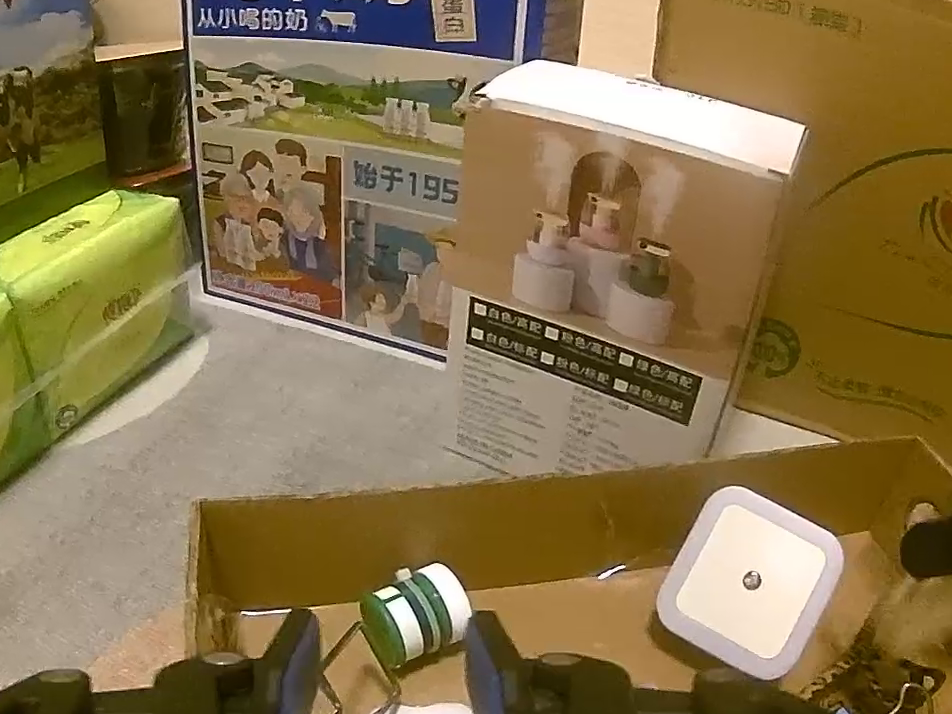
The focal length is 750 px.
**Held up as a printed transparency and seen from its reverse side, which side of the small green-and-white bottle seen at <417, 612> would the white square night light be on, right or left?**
left

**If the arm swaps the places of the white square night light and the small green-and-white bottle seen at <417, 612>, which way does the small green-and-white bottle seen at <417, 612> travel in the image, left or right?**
right

